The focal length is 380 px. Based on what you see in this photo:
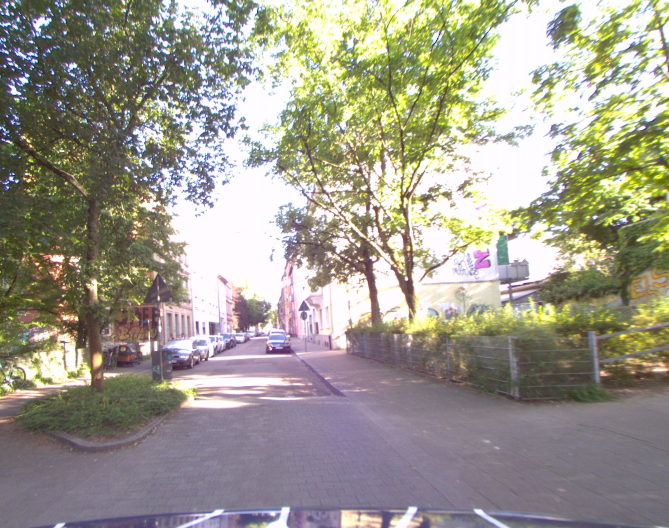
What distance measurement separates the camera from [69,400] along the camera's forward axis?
732 centimetres

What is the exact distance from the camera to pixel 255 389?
10717mm

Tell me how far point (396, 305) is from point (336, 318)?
3.99 meters

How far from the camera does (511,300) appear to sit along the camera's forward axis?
1088 inches

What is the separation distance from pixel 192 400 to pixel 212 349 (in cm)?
1611

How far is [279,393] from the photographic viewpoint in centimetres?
1020

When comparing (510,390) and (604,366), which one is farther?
(604,366)

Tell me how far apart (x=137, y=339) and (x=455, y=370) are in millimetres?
19815

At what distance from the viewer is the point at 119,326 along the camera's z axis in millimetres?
25390

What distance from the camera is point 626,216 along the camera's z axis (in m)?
26.1

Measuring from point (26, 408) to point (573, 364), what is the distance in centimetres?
1227

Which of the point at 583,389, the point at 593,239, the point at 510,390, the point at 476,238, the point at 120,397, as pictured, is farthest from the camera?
the point at 593,239

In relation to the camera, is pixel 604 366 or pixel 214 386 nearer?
pixel 604 366

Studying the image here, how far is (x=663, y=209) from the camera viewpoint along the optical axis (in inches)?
432

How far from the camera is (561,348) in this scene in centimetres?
708

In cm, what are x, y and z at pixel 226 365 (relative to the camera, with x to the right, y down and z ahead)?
(-570, 528, 1858)

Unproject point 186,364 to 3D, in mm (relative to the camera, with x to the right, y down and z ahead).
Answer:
(-7104, 4747, 16685)

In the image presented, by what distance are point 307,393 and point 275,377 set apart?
3707 millimetres

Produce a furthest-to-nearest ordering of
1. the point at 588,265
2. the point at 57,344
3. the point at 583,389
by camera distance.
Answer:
the point at 588,265 → the point at 57,344 → the point at 583,389

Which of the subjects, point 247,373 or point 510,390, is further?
point 247,373

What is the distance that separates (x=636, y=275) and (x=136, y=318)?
28142 mm

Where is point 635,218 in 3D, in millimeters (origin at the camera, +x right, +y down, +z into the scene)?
(17594, -2457, 25531)

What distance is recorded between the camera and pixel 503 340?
7.87 meters
